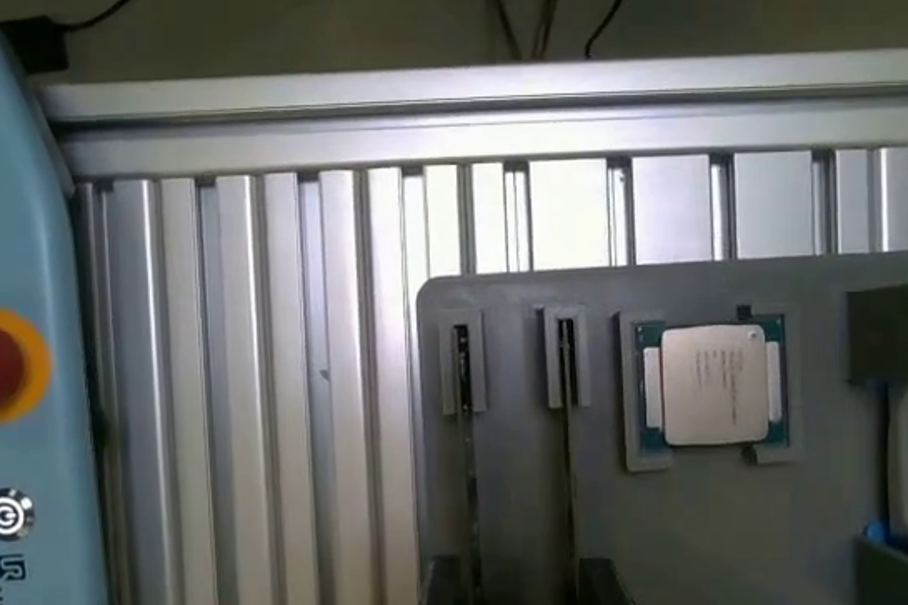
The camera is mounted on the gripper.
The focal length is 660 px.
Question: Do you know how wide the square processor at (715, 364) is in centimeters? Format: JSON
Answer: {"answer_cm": 3.8}

